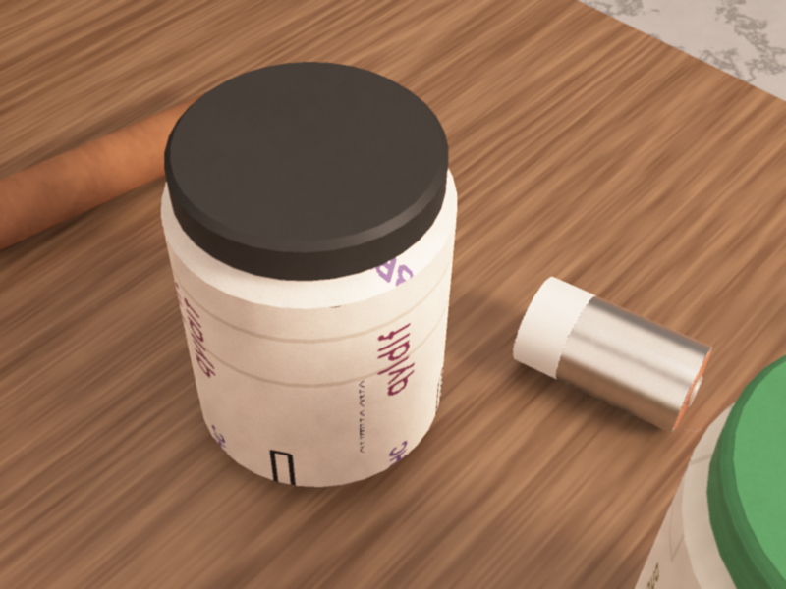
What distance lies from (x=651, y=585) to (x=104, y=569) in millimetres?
177

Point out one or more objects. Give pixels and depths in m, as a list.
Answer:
- battery (611, 353): 0.354 m

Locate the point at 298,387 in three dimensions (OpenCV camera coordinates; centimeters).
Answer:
(-2.7, 2.7, 30.3)

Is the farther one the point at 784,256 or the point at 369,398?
the point at 784,256

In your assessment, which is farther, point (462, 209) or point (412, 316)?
point (462, 209)

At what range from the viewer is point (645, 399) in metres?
0.352

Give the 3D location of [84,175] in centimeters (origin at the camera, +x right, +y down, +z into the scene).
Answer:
(-12.3, -4.8, 41.8)

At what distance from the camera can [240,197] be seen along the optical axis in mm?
275

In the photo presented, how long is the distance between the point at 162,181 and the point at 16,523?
6.52 inches

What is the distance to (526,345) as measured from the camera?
0.367m

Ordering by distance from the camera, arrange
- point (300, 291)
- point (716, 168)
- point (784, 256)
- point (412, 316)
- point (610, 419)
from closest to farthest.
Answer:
point (300, 291) → point (412, 316) → point (610, 419) → point (784, 256) → point (716, 168)

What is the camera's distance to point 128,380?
38.0 centimetres

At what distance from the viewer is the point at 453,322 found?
0.400 meters

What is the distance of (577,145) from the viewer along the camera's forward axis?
469mm

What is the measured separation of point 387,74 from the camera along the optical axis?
1.643ft

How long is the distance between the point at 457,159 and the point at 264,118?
0.177m

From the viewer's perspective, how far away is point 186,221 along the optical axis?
10.96 inches

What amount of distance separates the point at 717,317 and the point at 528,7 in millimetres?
215
